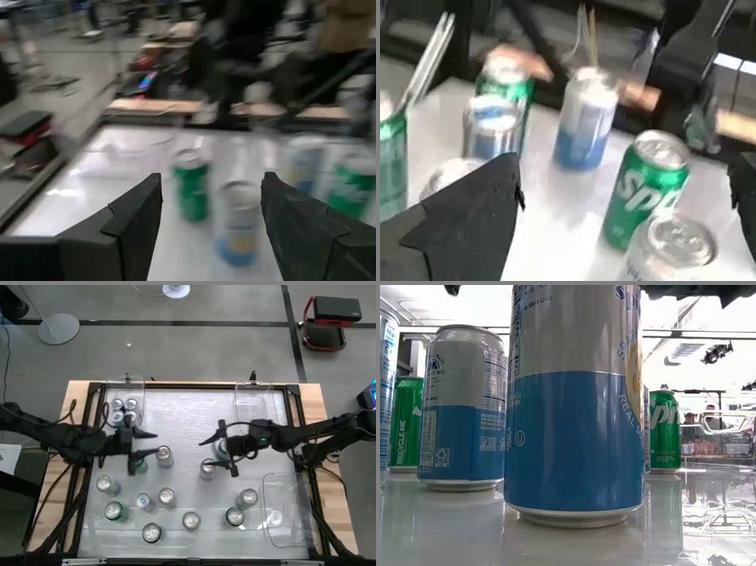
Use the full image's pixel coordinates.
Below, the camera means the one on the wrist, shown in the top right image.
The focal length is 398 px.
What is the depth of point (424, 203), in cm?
7.5
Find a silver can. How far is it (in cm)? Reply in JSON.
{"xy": [663, 258], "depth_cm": 26.8}
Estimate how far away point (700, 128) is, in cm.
63.7
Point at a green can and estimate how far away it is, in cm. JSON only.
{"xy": [642, 184], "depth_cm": 36.4}
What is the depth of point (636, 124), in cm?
63.5
